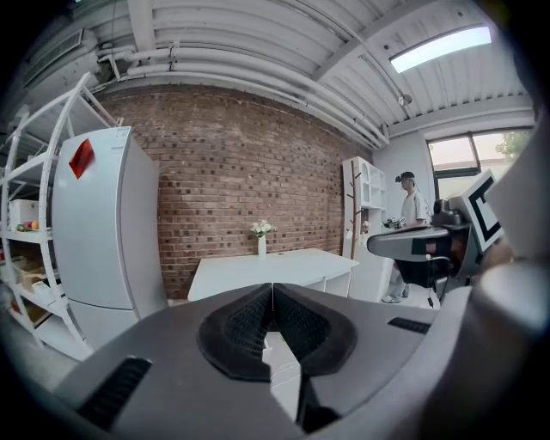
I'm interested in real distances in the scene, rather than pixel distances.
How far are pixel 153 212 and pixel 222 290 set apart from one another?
30.25 inches

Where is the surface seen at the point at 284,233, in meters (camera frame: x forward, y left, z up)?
(1.362, -0.117, -0.143)

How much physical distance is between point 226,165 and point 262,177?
36.0 centimetres

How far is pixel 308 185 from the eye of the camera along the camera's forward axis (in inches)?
58.62

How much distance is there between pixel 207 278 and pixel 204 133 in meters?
1.21

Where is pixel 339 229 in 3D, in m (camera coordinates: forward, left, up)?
(1.749, -0.940, -0.132)

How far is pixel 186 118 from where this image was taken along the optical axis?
0.89 meters

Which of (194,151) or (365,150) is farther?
(365,150)

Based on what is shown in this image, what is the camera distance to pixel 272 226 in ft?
4.26

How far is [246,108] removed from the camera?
1.13 m

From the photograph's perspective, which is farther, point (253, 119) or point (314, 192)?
point (314, 192)

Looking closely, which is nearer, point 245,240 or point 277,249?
point 245,240

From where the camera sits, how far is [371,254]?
1.29 meters

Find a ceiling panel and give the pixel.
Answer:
(438, 48)

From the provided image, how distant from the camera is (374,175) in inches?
68.82

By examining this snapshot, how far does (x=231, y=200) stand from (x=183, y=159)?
22.29 inches

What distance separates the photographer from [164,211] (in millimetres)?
880

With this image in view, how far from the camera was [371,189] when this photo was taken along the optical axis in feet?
5.64
